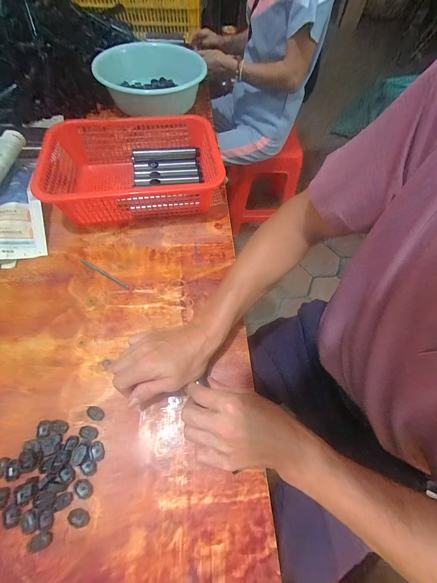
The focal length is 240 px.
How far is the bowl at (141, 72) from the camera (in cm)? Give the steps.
Endpoints: (92, 73), (207, 73)
Actual span ≈ 33.8 cm
Span in the image = 207 - 92 = 115 px
Depth = focal length * actual span / span in the image = 240 * 33.8 / 115 = 70.5 cm
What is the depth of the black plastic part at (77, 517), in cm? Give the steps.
Endpoints: (67, 517), (90, 518)
Actual span ≈ 2.6 cm
Span in the image = sqrt((90 - 67)^2 + (518 - 517)^2) = 23 px
Depth = focal length * actual span / span in the image = 240 * 2.6 / 23 = 27.1 cm
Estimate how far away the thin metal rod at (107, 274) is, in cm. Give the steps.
Endpoints: (80, 260), (129, 288)
Actual span ≈ 10.1 cm
Span in the image = sqrt((129 - 80)^2 + (288 - 260)^2) = 56 px
Depth = focal length * actual span / span in the image = 240 * 10.1 / 56 = 43.3 cm
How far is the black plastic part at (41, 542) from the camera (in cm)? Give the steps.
Endpoints: (27, 549), (53, 534)
Actual span ≈ 3.2 cm
Span in the image = sqrt((53 - 27)^2 + (549 - 534)^2) = 30 px
Depth = focal length * actual span / span in the image = 240 * 3.2 / 30 = 25.6 cm
